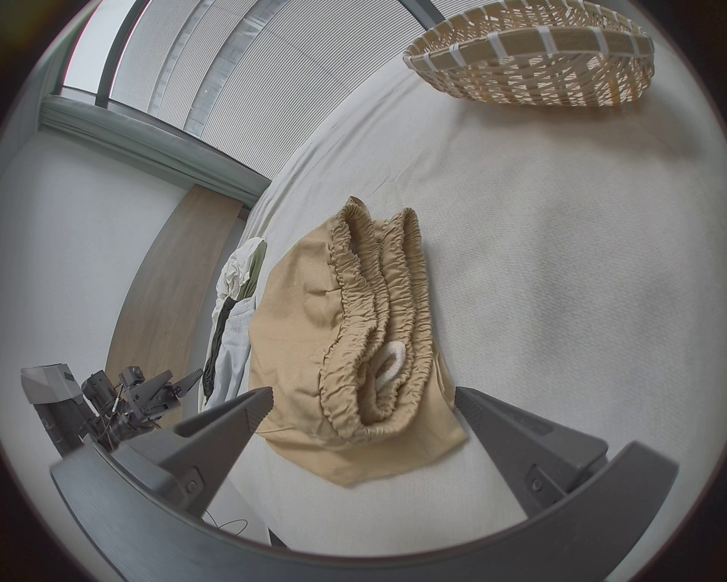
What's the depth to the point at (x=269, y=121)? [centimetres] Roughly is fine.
It's 86 centimetres away.
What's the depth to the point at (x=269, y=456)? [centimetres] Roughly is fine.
It's 20 centimetres away.
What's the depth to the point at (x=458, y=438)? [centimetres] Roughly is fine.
It's 8 centimetres away.
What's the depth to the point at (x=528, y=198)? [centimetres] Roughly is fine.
It's 9 centimetres away.
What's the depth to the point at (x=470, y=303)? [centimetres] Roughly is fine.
It's 11 centimetres away.
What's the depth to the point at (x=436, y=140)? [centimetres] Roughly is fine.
It's 16 centimetres away.
